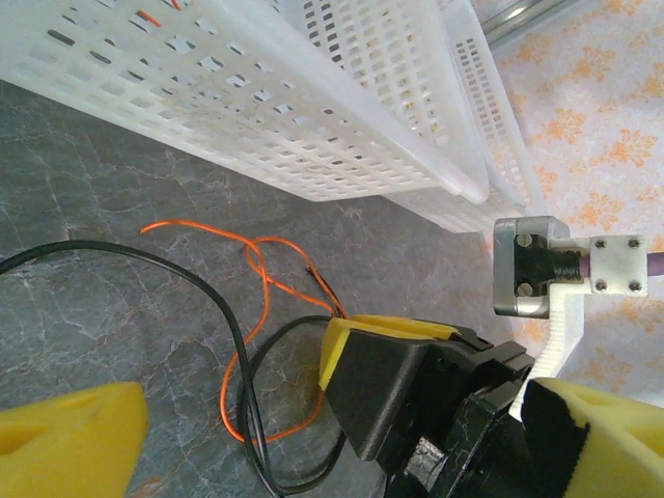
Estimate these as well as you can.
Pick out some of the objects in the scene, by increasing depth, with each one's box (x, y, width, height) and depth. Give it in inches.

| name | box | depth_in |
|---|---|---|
| white plastic basket | [0, 0, 538, 231] | 4.4 |
| white plastic basket | [386, 0, 162, 232] | 12.1 |

